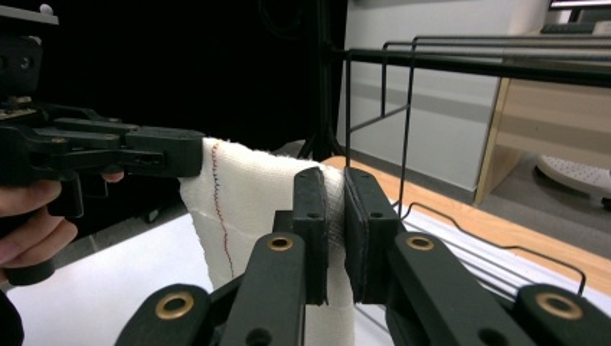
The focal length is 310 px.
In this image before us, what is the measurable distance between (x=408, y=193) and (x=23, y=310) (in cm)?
57.0

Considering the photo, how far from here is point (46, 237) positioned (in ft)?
0.637

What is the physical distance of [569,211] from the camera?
1.412 meters

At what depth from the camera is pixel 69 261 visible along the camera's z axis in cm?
133.7

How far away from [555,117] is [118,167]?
57.53 inches

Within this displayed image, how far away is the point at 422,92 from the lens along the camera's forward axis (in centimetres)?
147.8

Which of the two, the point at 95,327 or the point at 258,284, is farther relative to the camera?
the point at 95,327

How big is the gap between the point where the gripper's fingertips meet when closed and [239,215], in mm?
73

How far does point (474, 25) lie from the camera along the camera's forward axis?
1208 mm

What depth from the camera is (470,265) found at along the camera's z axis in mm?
386

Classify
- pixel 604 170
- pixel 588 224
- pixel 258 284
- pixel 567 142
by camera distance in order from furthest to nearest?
pixel 604 170 → pixel 588 224 → pixel 567 142 → pixel 258 284

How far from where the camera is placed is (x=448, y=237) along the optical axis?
43.4 cm

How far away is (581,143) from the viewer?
1140mm

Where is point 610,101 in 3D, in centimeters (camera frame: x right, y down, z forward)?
(102.5, -23.9, 104.7)

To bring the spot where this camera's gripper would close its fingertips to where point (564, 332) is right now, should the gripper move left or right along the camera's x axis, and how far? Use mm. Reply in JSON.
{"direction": "right", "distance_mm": 30}

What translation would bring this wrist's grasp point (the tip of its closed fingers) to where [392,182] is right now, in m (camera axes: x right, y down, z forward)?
(0.162, 0.012, 0.497)

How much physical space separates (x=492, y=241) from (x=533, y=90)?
104.7 cm

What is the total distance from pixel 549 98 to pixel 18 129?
148.3cm

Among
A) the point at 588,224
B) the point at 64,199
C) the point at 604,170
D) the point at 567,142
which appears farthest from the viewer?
the point at 604,170

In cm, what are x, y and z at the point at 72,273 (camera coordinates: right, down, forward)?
(-30.9, 13.4, 41.4)

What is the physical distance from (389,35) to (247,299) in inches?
64.40

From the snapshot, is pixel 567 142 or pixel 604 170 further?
pixel 604 170

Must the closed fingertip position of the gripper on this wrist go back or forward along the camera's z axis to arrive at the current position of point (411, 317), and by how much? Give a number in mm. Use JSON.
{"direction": "back", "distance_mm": 46}

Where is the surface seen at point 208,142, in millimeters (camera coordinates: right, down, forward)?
(-56, -18, 180)

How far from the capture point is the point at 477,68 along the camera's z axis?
3.201 feet

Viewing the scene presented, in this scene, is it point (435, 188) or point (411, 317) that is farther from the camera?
point (435, 188)

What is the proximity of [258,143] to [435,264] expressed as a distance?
5.357ft
